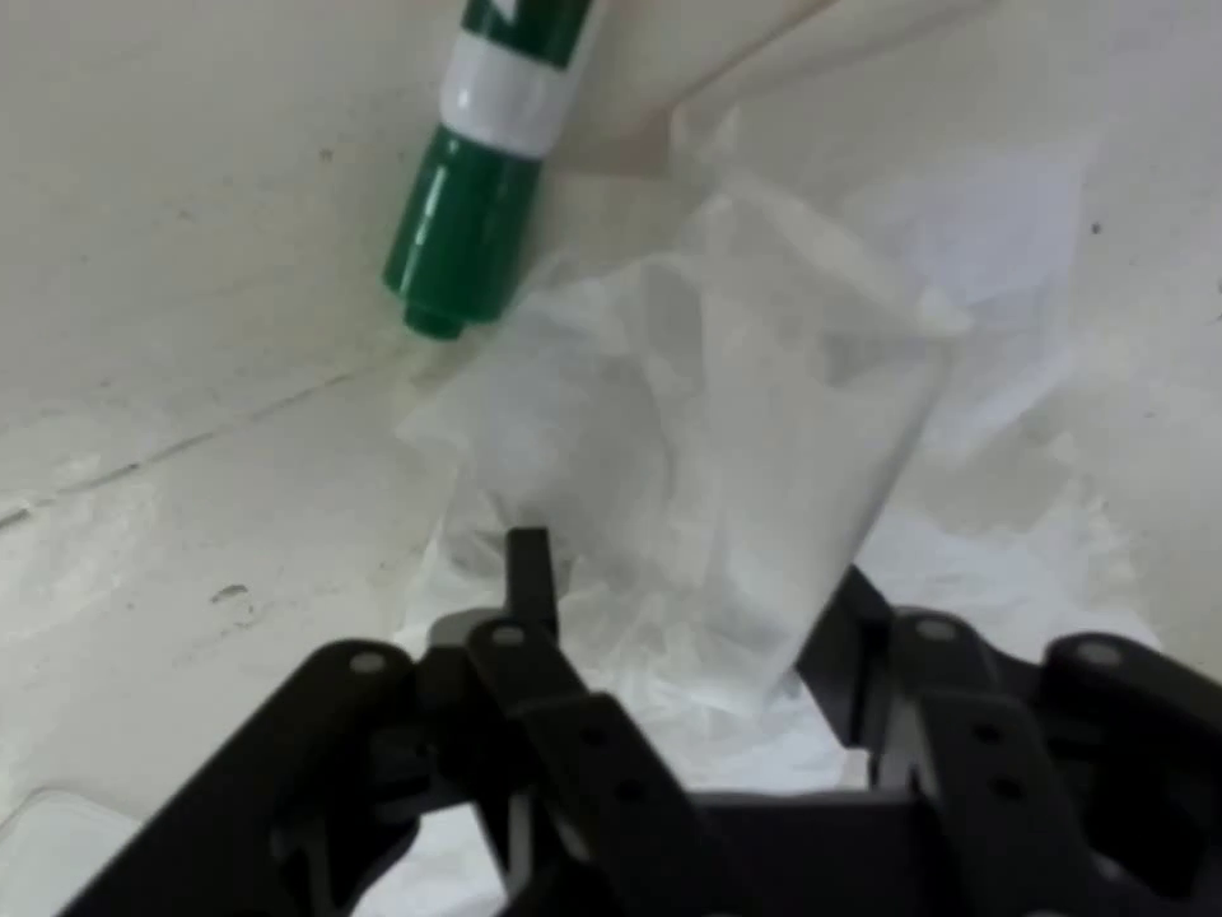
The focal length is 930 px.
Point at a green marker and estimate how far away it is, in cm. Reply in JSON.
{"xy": [472, 217], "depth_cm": 12.5}
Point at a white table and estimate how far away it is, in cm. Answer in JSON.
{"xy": [1, 319], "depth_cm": 13.6}
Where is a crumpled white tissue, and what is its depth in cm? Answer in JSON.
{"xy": [703, 420], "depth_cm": 15.7}
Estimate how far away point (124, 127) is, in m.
0.13
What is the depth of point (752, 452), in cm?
15.5
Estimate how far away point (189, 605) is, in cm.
16.7
